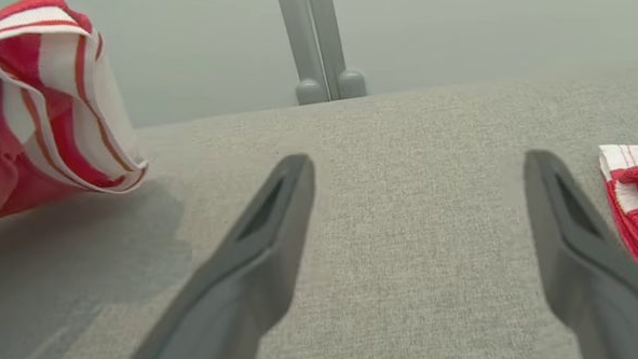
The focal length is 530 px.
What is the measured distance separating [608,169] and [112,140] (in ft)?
0.900

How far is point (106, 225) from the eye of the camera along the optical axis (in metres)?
0.364

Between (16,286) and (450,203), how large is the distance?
0.253 m

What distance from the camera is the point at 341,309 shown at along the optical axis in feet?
0.860

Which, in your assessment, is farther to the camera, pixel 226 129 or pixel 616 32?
pixel 616 32

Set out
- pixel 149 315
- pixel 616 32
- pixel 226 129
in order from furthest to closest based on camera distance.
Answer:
pixel 616 32 → pixel 226 129 → pixel 149 315

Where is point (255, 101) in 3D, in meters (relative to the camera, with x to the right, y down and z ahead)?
(-0.090, -0.112, 0.780)

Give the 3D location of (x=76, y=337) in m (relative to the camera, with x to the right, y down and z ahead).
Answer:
(-0.119, 0.078, 0.292)

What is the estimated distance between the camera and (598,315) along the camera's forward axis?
2.85 inches

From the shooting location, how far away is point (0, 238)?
1.242 feet

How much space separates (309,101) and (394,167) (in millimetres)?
446

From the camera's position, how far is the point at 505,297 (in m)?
0.248

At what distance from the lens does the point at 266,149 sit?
40.0 centimetres

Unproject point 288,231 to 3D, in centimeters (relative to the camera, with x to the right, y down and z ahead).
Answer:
(-0.5, 0.9, 9.6)

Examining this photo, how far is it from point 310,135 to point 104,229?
0.149 metres

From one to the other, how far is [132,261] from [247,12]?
46.4 cm

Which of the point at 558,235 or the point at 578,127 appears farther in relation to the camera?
the point at 578,127

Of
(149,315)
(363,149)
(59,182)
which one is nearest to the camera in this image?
(149,315)

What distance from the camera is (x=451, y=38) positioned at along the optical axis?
0.711 metres

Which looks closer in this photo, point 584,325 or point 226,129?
point 584,325

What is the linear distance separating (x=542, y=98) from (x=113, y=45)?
0.585 metres

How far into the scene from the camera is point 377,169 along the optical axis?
34.6 cm

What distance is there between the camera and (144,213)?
36.4 centimetres
